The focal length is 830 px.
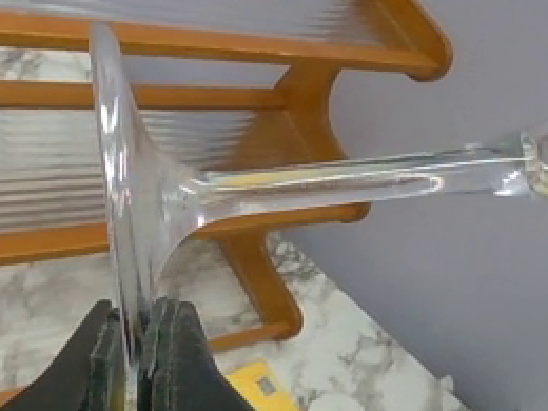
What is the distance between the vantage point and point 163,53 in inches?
18.18

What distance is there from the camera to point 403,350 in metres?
0.915

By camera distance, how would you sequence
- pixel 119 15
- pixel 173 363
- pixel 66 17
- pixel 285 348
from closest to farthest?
pixel 173 363
pixel 66 17
pixel 119 15
pixel 285 348

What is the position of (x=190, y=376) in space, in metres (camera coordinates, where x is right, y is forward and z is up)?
(-0.011, 0.103, -0.021)

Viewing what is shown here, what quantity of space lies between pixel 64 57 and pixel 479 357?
561 millimetres

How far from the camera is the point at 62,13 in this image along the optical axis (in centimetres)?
43.6

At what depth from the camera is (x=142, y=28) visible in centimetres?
45.6

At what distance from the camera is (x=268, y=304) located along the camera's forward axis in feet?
2.642

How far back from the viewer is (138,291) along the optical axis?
12.5 centimetres

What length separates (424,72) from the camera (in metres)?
0.667

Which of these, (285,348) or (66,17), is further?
(285,348)

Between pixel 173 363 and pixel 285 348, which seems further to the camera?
pixel 285 348

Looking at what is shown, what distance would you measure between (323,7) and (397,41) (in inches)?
2.63

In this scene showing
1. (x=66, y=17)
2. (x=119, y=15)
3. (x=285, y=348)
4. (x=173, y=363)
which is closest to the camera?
(x=173, y=363)

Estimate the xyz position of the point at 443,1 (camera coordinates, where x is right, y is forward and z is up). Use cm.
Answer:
(15.6, 79.5, 19.1)

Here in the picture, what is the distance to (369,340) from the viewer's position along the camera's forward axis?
89.2cm

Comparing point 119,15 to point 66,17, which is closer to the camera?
point 66,17

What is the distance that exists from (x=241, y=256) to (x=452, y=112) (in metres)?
0.250

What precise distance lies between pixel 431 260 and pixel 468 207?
0.077 meters

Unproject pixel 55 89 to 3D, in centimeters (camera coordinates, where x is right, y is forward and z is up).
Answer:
(-15.8, 58.6, 8.4)

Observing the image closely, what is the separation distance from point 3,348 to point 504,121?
510 millimetres

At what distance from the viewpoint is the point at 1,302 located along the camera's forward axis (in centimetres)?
63.8

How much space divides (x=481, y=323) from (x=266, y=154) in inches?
12.91
